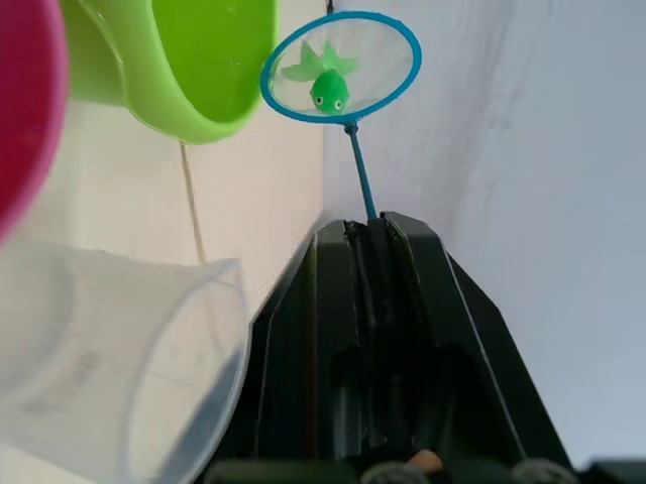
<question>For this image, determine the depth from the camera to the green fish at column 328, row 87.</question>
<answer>0.17 m</answer>
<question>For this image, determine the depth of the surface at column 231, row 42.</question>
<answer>0.19 m</answer>
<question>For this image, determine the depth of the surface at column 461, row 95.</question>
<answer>0.59 m</answer>
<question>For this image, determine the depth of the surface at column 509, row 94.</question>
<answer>0.57 m</answer>
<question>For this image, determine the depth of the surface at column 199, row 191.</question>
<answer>0.29 m</answer>
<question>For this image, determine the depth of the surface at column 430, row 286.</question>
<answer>0.06 m</answer>
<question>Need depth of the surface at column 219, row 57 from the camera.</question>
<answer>0.20 m</answer>
